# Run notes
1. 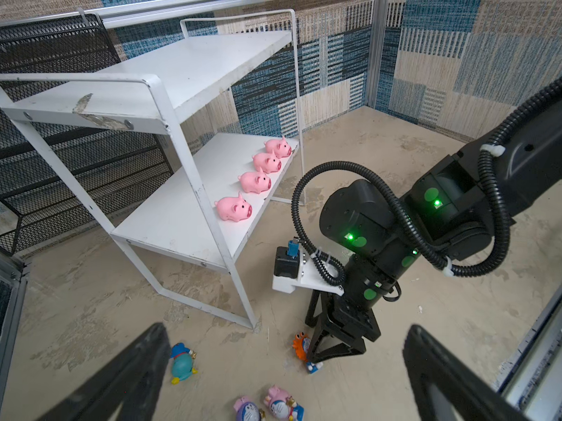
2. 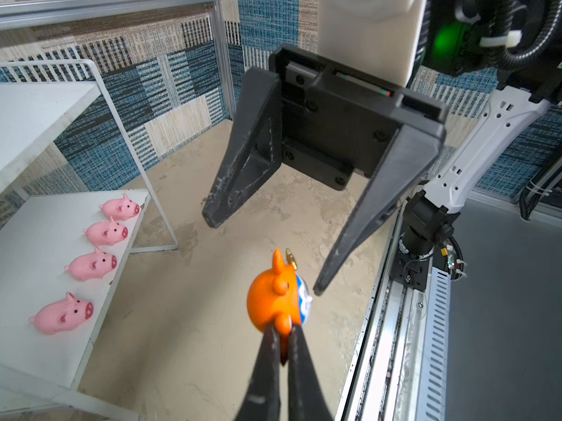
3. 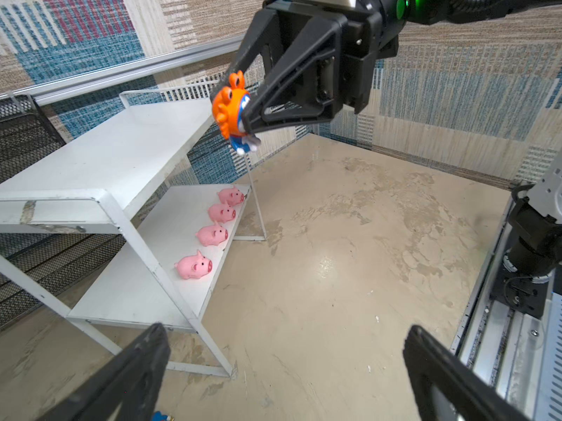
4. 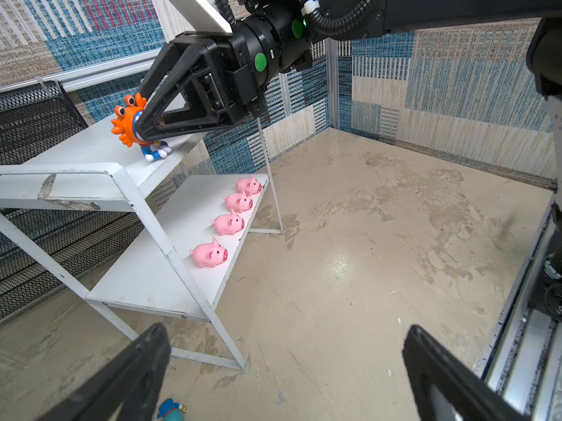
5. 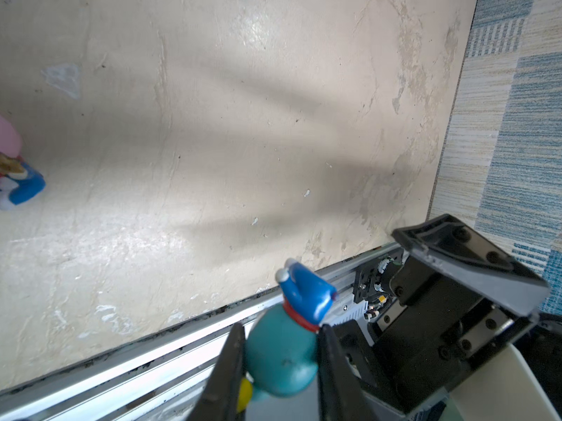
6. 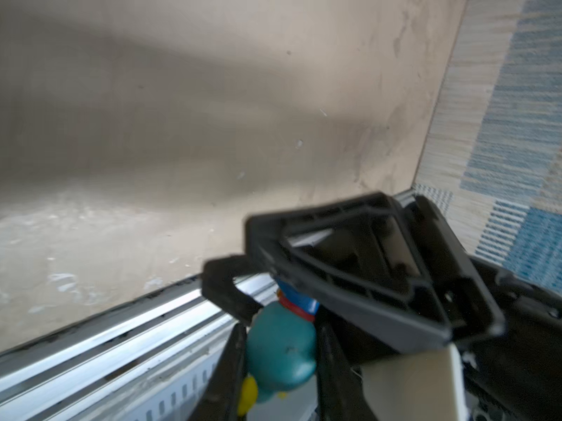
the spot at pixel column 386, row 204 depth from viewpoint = 117 millimetres
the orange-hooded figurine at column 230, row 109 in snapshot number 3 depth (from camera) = 146 millimetres
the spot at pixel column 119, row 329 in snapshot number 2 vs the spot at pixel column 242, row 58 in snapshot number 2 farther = the spot at pixel column 242, row 58 in snapshot number 2
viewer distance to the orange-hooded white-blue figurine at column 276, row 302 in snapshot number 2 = 95 millimetres
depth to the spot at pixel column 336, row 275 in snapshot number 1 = 286 millimetres
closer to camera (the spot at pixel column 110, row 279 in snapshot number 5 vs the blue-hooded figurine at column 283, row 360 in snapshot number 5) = the blue-hooded figurine at column 283, row 360 in snapshot number 5
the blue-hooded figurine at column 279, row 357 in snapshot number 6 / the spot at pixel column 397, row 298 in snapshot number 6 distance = 47 millimetres
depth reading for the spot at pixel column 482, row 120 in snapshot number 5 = 587 millimetres
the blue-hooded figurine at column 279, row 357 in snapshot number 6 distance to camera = 83 millimetres
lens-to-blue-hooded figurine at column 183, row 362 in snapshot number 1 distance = 356 millimetres
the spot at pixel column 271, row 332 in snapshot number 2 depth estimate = 86 millimetres
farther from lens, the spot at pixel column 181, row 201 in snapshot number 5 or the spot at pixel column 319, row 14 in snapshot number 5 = the spot at pixel column 319, row 14 in snapshot number 5
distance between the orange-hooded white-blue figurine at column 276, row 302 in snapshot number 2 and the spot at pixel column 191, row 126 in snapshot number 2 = 890 millimetres
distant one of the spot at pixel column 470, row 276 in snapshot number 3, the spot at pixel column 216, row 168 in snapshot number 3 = the spot at pixel column 216, row 168 in snapshot number 3
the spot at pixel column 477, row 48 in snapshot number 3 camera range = 549 millimetres
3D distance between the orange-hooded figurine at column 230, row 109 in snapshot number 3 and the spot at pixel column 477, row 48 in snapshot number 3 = 724 millimetres
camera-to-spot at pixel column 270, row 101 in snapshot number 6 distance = 213 millimetres
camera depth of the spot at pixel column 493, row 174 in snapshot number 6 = 565 millimetres
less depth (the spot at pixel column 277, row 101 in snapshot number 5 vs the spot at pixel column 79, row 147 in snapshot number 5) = the spot at pixel column 79, row 147 in snapshot number 5
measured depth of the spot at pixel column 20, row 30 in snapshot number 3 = 422 millimetres
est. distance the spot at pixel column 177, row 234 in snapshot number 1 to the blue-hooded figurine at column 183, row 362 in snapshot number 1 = 178 millimetres
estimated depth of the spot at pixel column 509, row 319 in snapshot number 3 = 399 millimetres
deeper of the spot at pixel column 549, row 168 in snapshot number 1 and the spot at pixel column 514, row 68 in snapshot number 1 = the spot at pixel column 514, row 68 in snapshot number 1
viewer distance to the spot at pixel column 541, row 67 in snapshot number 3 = 493 millimetres
